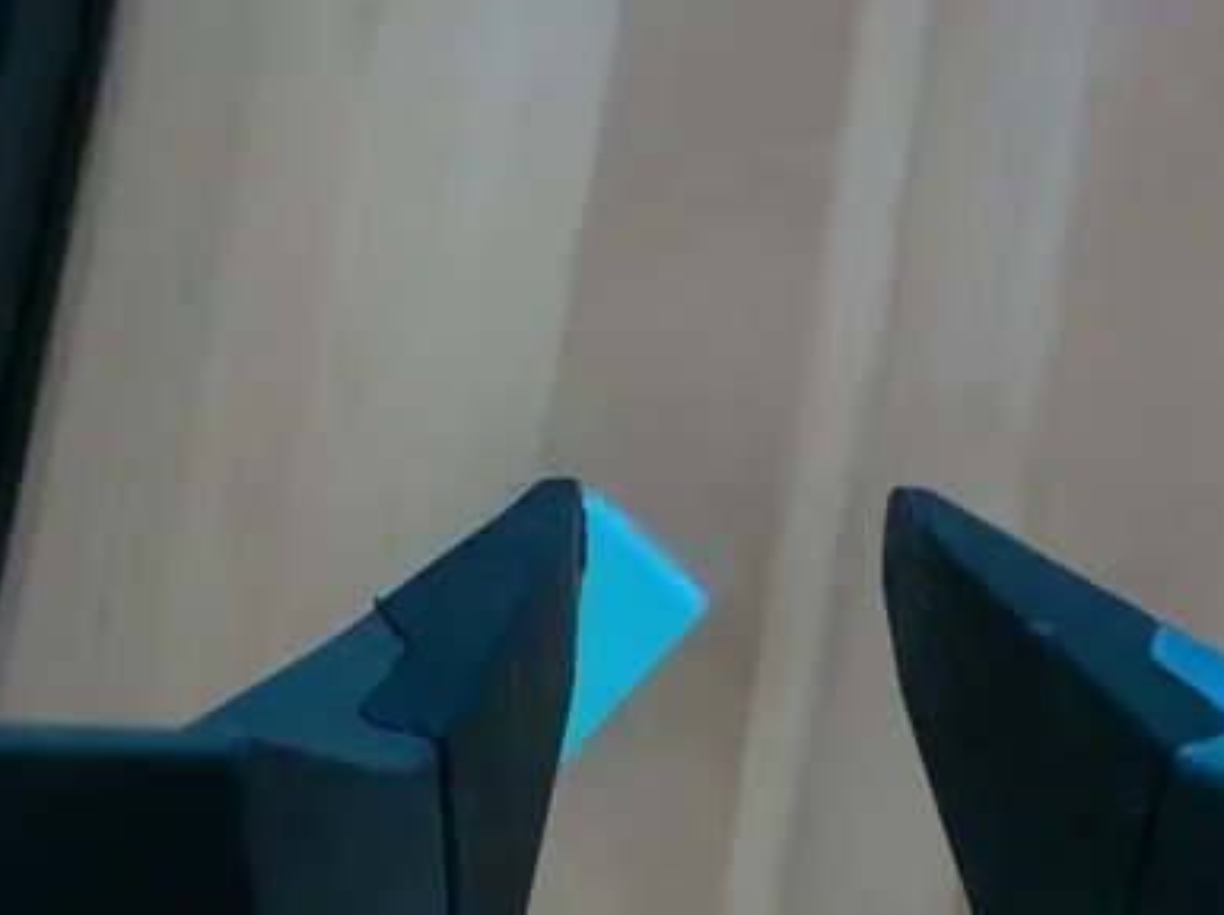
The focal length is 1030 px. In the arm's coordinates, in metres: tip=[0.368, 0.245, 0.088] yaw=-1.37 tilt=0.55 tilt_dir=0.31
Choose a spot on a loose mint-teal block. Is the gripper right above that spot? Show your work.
Loose mint-teal block: pixel (634, 605)
Spot straight below the gripper: (729, 546)
Offset right in the image ≈ -0.017 m
Offset up in the image ≈ -0.011 m
Image right, in the arm's axes = (cos(yaw), sin(yaw)) = (cos(-1.37), sin(-1.37)) = (0.199, -0.980)
Image up, in the arm's axes = (-sin(yaw), cos(yaw)) = (0.980, 0.199)
Move = offset right × image right + offset up × image up = -0.017 × (0.199, -0.980) + (-0.011) × (0.980, 0.199) = (-0.014, 0.014) m
New position = tip + move = (0.368, 0.245) + (-0.014, 0.014) = (0.354, 0.259) m
Distance to move = √((-0.014)² + 0.014²) = 0.01980 m
Lined up (within 0.02 m)? 0.01980 < 0.02, so yes
